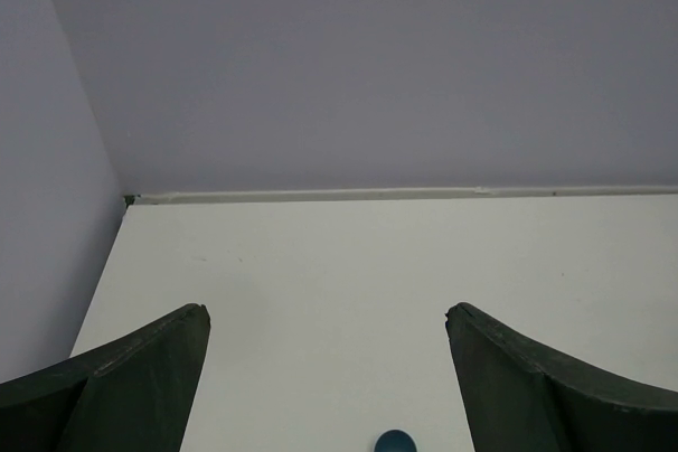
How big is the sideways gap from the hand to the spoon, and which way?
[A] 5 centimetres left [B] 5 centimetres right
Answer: B
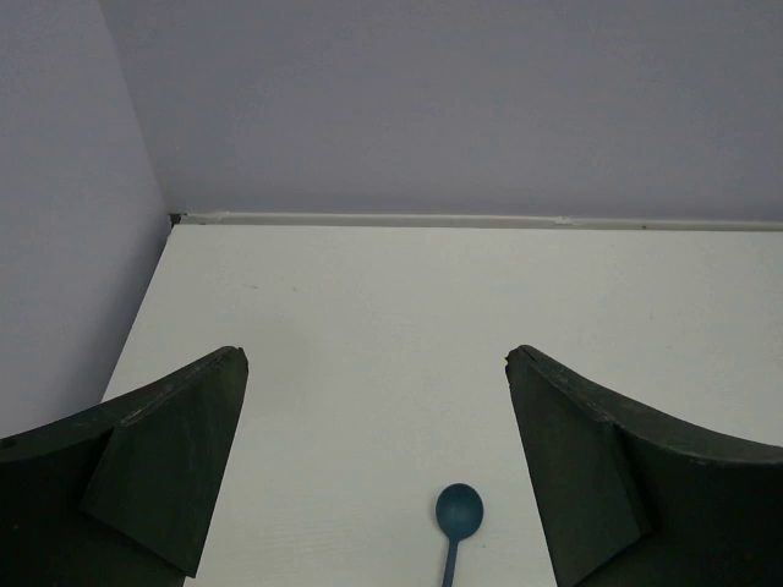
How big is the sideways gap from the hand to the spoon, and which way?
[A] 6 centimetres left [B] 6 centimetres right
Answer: B
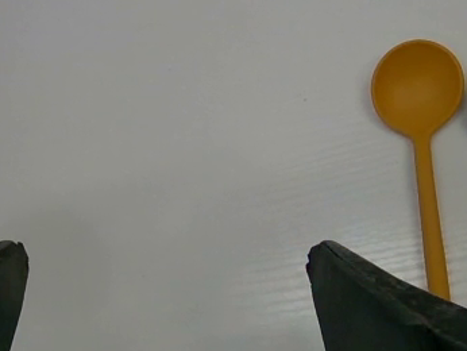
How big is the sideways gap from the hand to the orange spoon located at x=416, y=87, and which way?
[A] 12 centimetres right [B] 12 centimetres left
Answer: A
